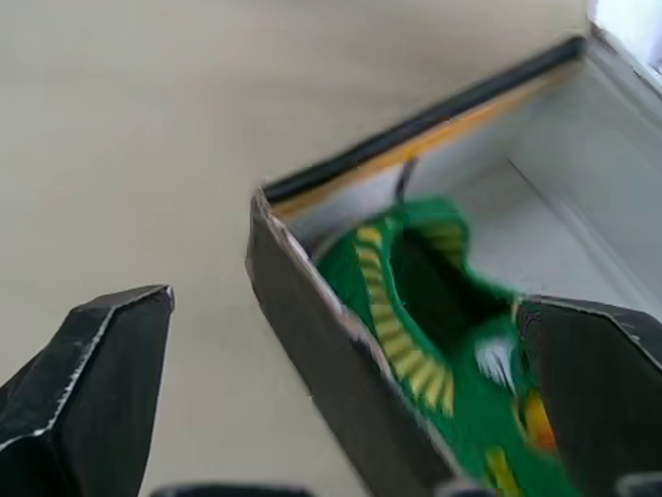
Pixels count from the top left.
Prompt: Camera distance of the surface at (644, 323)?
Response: 7.5 cm

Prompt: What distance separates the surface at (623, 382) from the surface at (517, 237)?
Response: 16.3 cm

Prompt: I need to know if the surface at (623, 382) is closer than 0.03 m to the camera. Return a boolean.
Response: False

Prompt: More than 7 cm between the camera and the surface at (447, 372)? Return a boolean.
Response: True

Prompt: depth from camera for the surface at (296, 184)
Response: 16.1 cm

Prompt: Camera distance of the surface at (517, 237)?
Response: 22.9 cm

